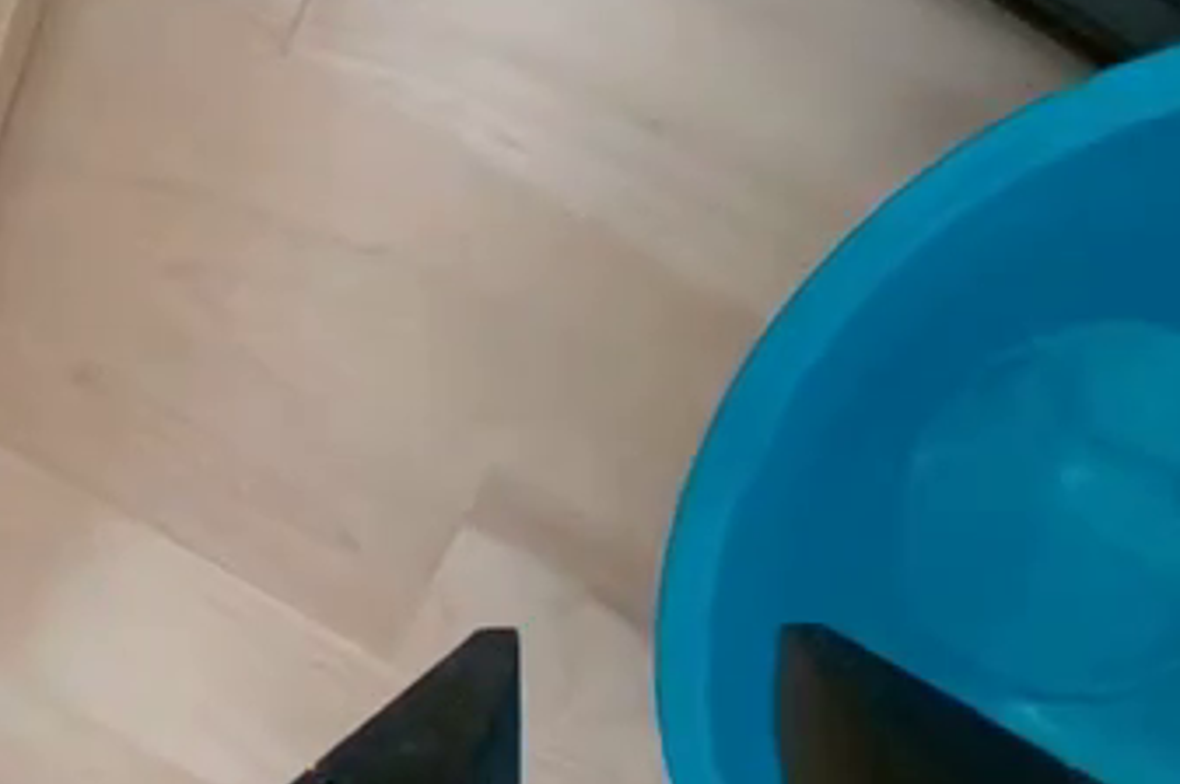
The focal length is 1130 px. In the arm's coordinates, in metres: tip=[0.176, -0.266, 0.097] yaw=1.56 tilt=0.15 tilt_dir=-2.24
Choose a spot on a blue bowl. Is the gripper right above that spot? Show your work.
Blue bowl: pixel (1178, 446)
Spot straight below the gripper: (651, 549)
Gap right in the image ≈ 0.088 m
Gap up in the image ≈ 0.001 m
Image right, in the arm's axes = (cos(yaw), sin(yaw)) = (cos(1.56), sin(1.56)) = (0.011, 1.000)
Image up, in the arm's axes = (-sin(yaw), cos(yaw)) = (-1.000, 0.011)
Move = gap right * image right + gap up * image up = 0.088 * (0.011, 1.000) + 0.001 * (-1.000, 0.011) = (0.000, 0.088) m
Target = tip + move = (0.176, -0.266) + (0.000, 0.088) = (0.176, -0.178) m
Length of the move = sqrt(0.000^2 + 0.088^2) = 0.088 m
Lined up (within 0.02 m)? 0.088 >= 0.02, so no
